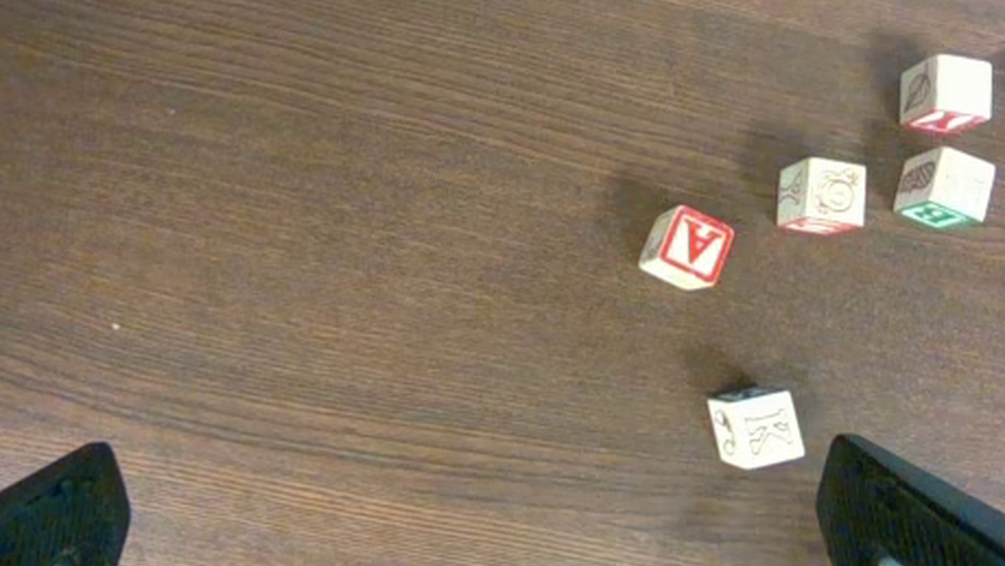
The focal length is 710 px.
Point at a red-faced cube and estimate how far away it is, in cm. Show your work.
Location: (687, 245)
Endpoints: (672, 282), (702, 214)
Span in pixels = √((702 - 672)² + (282 - 214)²) = 74 px
Physical span ≈ 3.6 cm
Distance from the camera = focal length · physical span / span in pixels = 710 · 3.6 / 74 = 34.5 cm
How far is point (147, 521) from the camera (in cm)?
32.0
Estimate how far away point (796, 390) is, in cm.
36.0
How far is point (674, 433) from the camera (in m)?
0.350
